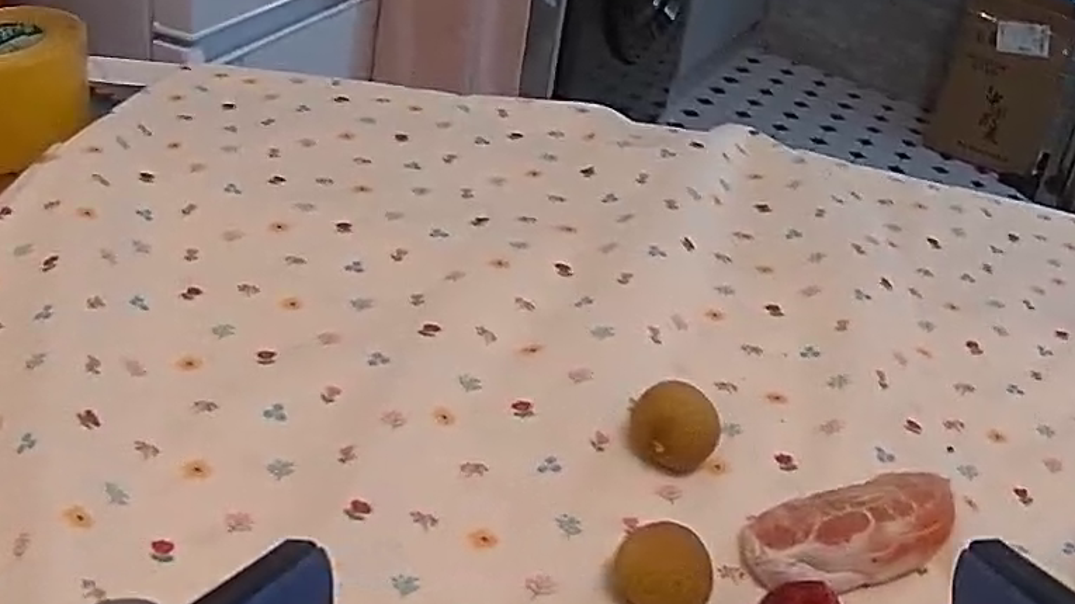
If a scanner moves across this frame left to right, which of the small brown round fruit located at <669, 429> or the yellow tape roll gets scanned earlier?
the yellow tape roll
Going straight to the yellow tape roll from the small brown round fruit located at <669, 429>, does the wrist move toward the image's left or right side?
left
